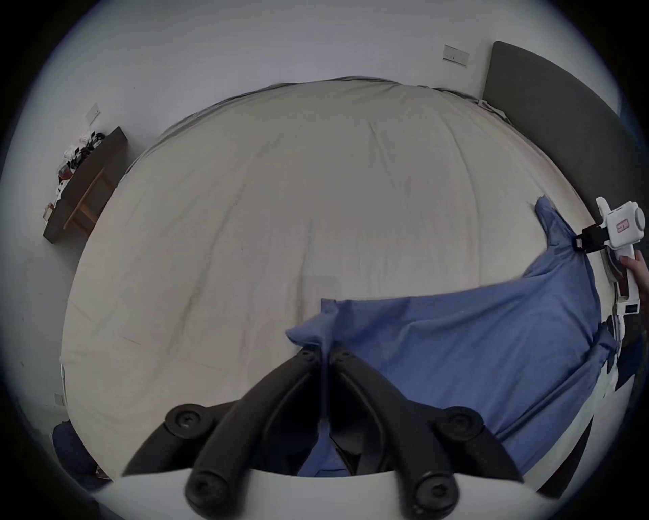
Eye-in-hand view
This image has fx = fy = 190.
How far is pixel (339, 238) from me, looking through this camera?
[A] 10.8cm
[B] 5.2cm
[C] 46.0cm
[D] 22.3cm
D

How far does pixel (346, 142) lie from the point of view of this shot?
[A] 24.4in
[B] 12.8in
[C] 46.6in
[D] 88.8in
B

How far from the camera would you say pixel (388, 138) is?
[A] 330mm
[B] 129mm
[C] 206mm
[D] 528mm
A

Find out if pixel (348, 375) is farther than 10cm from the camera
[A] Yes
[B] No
B

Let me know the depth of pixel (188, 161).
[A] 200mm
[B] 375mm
B

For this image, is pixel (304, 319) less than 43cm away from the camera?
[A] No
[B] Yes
B

